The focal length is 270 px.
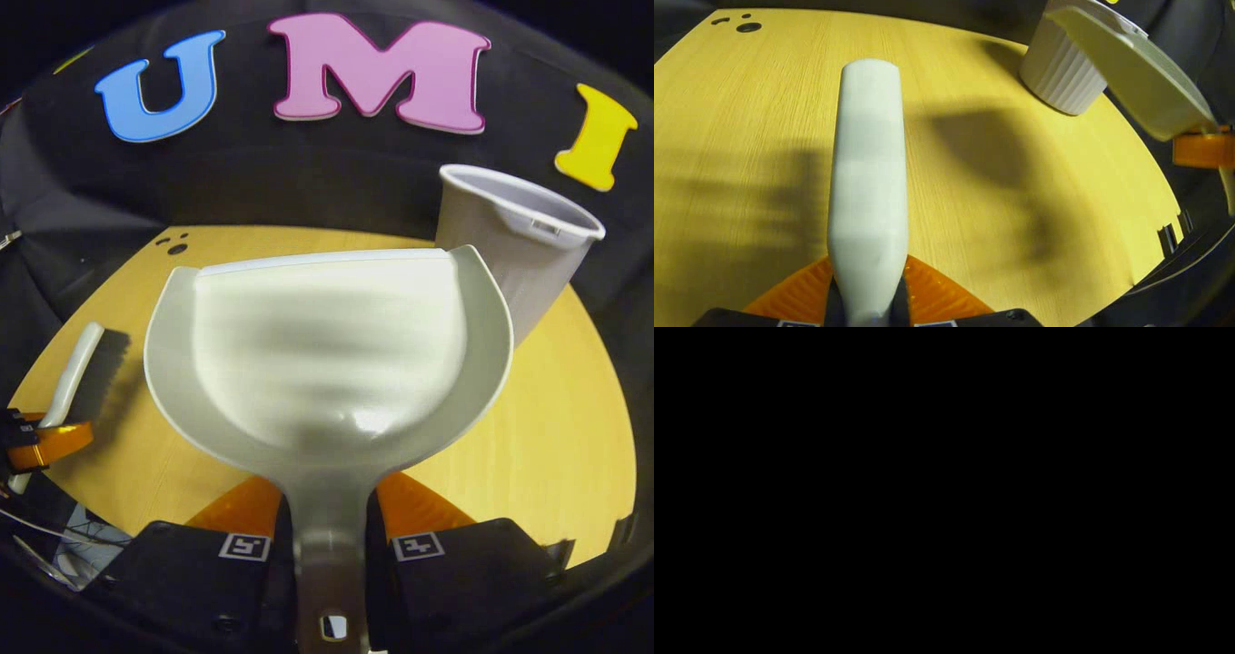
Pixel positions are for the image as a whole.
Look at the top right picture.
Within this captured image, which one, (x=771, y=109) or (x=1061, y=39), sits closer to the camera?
(x=771, y=109)

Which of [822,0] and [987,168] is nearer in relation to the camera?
[987,168]

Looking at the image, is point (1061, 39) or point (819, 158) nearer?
point (819, 158)

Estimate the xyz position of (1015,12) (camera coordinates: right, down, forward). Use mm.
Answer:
(225, -438, 606)

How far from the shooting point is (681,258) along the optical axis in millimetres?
139

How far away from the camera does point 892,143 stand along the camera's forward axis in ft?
0.40

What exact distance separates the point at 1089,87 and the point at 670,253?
67.1 centimetres

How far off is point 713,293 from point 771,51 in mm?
430

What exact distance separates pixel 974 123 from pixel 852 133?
0.963ft

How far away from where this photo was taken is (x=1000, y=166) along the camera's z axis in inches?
13.90

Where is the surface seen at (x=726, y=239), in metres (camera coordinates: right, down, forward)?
(-0.183, 0.087, 0.173)

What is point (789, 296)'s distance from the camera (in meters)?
0.09

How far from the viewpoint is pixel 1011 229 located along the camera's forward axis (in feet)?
0.97

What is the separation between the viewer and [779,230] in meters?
0.20

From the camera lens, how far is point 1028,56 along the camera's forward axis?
1.713ft

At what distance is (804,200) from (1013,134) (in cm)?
31.3

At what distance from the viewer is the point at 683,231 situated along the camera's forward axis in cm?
15.4
